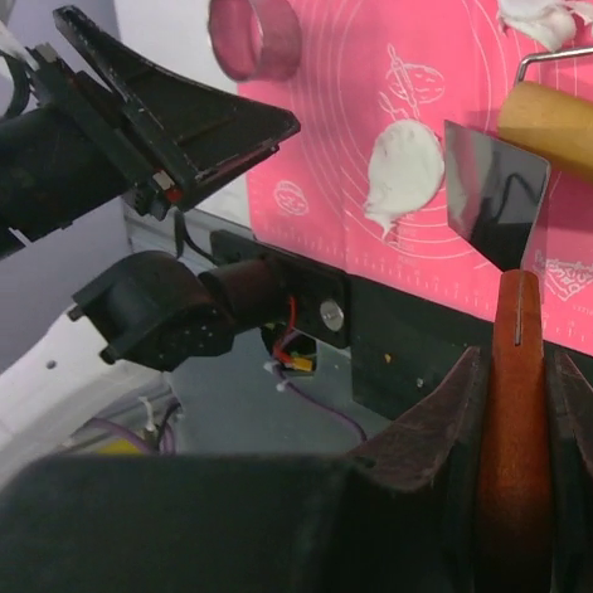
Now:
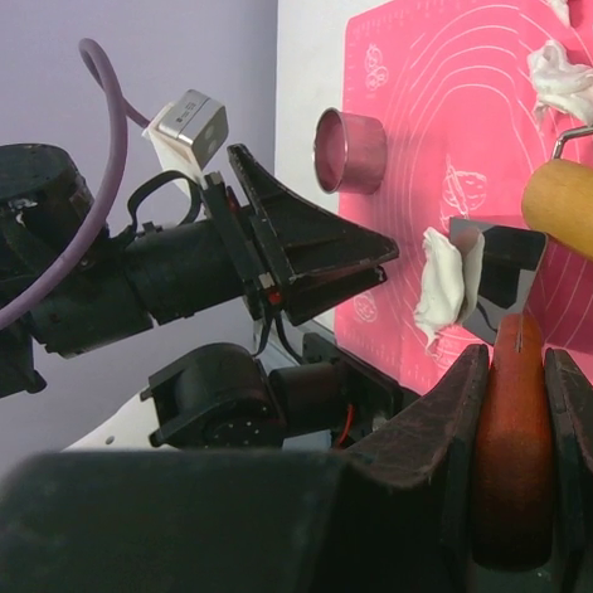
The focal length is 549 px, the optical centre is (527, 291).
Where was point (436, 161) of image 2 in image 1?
[371, 50]
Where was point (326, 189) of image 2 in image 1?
[236, 78]
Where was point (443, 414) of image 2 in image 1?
on the gripper
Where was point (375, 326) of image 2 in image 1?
[308, 219]
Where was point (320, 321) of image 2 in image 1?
[225, 216]
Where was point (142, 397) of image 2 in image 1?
[72, 316]
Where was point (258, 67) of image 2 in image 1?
out of view
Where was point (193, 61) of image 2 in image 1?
out of view
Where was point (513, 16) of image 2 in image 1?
out of view
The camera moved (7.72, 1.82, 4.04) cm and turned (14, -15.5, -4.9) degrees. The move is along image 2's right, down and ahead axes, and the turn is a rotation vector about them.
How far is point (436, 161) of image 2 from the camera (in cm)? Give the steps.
Match in image 1: (371, 50)
Lens distortion: small
With the camera's turn undone = (371, 50) rotated by (-14, 15.5, 4.9) degrees = (543, 198)
Disparity in x = 543 - 436 = 107 px
Pixels from centre = 543 - 527 = 16 px
Depth = (focal length * move right - pixels from centre * move ahead) / disparity = (549 * 7.72 - 16 * 4.04) / 107 = (4238.28 - 64.64) / 107 = 4173.64 / 107 = 39.0 cm
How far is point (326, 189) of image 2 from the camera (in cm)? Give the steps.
Match in image 1: (236, 78)
Lens distortion: small
With the camera's turn undone = (236, 78) rotated by (-14, 15.5, 4.9) degrees = (428, 220)
Disparity in x = 428 - 326 = 102 px
Pixels from centre = 428 - 527 = -99 px
Depth = (focal length * move right - pixels from centre * move ahead) / disparity = (549 * 7.72 - (-99) * 4.04) / 102 = (4238.28 - (-399.96)) / 102 = 4638.24 / 102 = 45.5 cm
